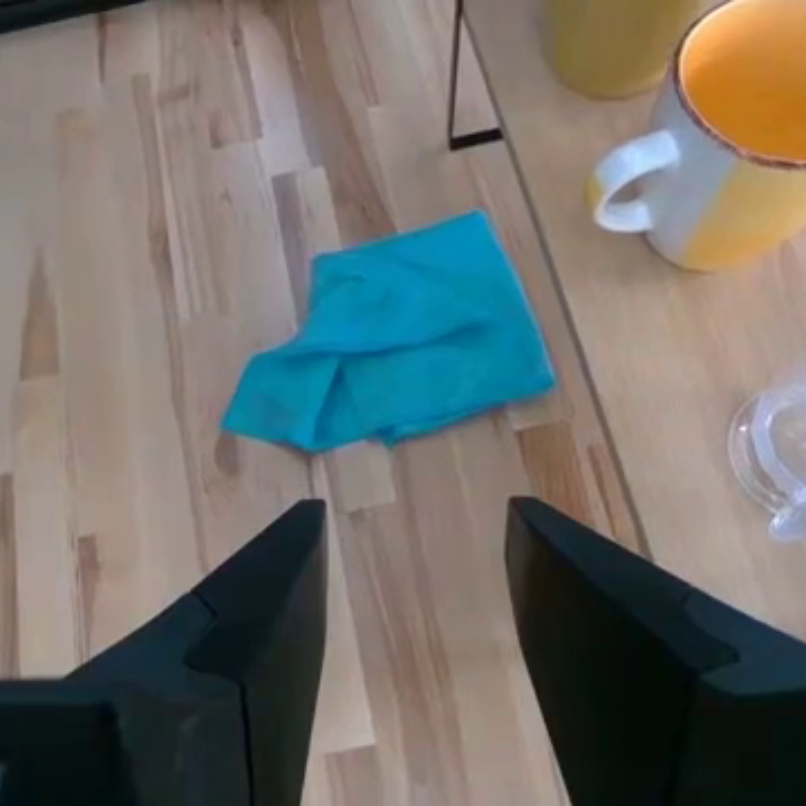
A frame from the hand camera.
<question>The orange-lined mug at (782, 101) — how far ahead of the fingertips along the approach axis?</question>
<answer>9.5 inches</answer>
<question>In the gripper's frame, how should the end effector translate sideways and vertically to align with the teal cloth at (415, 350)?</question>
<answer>right by 1.2 inches, down by 3.5 inches</answer>
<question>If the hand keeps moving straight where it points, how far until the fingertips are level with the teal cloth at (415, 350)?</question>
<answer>15.7 inches</answer>
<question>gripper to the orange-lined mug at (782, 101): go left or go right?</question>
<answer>right</answer>
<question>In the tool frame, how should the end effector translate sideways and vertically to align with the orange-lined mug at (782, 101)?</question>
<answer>right by 6.8 inches, up by 2.7 inches</answer>
